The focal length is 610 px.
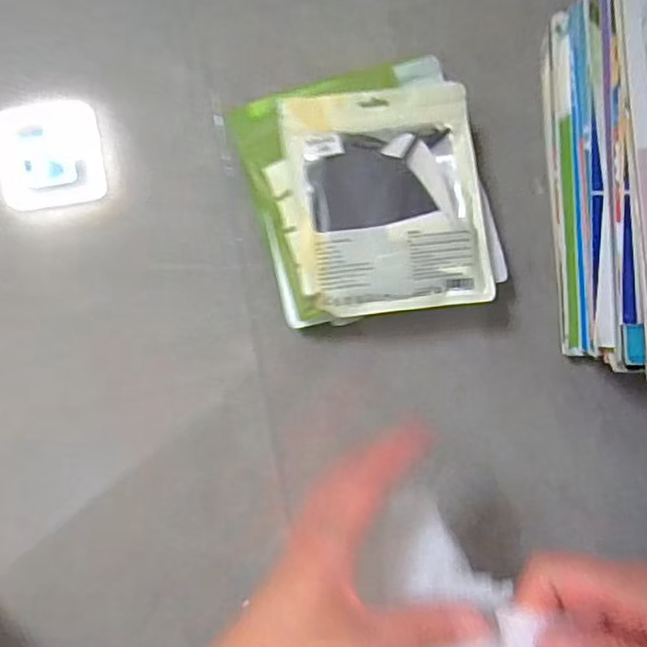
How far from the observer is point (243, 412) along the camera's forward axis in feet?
1.87

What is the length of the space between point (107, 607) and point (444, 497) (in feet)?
1.07

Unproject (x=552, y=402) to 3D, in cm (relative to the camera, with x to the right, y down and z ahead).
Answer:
(21.2, 7.3, 57.0)

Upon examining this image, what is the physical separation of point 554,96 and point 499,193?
0.10 meters

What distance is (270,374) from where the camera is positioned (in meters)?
0.57

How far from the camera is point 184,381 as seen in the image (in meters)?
0.57

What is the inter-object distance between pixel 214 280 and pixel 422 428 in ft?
0.78

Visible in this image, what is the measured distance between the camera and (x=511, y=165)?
1.911ft

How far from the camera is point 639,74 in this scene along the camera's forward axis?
44.0cm

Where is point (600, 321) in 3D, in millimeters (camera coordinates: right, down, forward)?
(220, -2, 488)

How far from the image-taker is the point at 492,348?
1.882ft

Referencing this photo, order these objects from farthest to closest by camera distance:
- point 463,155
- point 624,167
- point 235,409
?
point 235,409
point 463,155
point 624,167

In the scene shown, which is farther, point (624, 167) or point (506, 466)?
point (506, 466)

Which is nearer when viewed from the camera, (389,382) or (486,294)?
(486,294)

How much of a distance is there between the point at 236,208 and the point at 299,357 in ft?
0.48

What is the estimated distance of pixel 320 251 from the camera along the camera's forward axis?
1.610ft

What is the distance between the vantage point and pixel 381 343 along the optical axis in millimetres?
570

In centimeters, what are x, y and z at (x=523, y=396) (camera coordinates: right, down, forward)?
(18.6, 6.8, 57.1)

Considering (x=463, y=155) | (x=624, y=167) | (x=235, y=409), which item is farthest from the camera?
(x=235, y=409)

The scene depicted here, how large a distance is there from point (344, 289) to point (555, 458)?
266mm

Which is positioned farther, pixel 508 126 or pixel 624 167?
pixel 508 126

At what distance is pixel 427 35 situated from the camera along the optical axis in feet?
1.91

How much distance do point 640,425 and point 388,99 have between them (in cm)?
37.5
